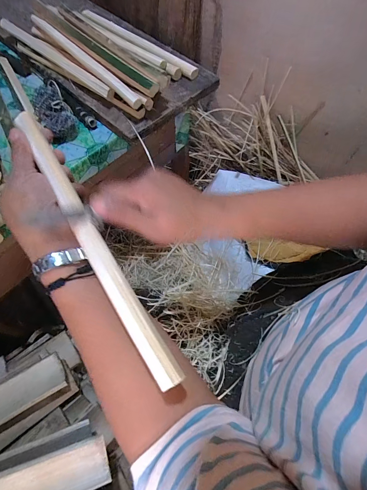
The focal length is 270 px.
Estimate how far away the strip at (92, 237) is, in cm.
24.3
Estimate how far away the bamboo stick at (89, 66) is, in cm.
44.9
